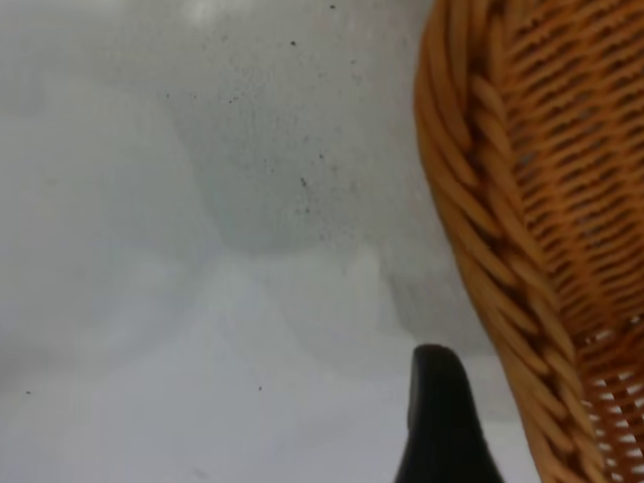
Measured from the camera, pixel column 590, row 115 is 221 mm away.
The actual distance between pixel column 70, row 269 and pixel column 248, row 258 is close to 55 mm.
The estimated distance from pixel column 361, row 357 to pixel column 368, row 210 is 57 mm.
